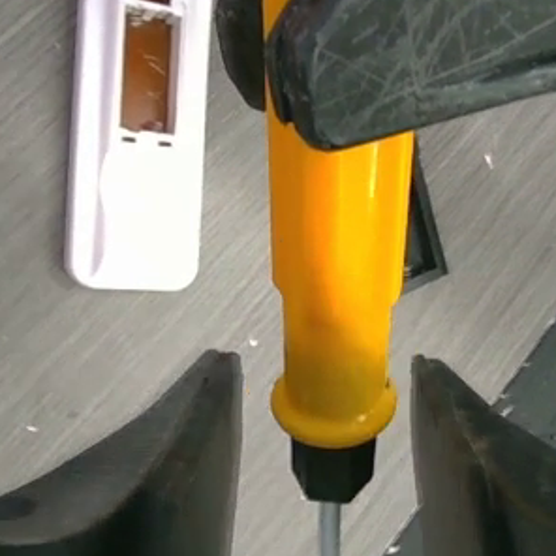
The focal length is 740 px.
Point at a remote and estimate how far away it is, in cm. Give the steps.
Location: (132, 179)
Opposite edges: (72, 109), (205, 116)
Apparent size = sqrt((205 - 72)^2 + (116 - 109)^2) = 133 px
True size ≈ 4.9 cm
Depth = focal length * true size / apparent size = 740 * 4.9 / 133 = 27.3 cm
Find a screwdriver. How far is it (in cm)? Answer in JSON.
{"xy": [339, 254], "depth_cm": 9.3}
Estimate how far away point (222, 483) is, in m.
0.119
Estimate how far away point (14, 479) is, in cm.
27.5
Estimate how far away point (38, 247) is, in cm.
27.6
